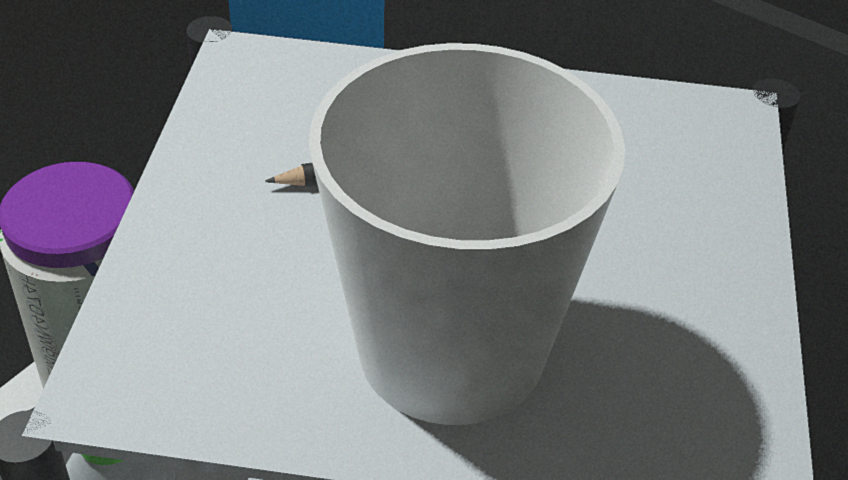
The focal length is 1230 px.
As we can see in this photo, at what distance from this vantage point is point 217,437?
0.372 m

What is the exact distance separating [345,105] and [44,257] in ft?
1.157

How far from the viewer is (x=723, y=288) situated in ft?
1.385

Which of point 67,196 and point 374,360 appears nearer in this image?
point 374,360

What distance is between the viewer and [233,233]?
43.4cm

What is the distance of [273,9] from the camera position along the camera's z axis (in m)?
2.279

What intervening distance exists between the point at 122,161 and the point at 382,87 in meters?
1.846

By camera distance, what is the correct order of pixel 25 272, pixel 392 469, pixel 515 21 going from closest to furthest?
pixel 392 469 → pixel 25 272 → pixel 515 21

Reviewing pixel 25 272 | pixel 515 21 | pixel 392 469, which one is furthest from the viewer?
pixel 515 21

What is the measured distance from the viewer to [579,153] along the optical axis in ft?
1.178

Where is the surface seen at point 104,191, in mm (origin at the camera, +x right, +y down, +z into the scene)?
(-177, -27, 682)

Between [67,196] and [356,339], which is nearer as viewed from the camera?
[356,339]

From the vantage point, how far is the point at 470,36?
0.920m

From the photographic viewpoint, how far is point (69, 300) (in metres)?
0.671

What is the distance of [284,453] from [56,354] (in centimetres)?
37.8

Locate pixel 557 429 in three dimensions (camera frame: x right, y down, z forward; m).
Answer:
(0.041, 0.058, 0.378)

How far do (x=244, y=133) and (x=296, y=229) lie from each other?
0.187 ft

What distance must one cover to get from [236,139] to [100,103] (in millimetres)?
1860

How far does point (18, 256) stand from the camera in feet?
2.171

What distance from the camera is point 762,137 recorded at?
18.90 inches

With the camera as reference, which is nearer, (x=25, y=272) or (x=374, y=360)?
(x=374, y=360)

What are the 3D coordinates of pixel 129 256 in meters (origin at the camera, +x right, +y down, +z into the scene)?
(-0.101, 0.006, 0.424)
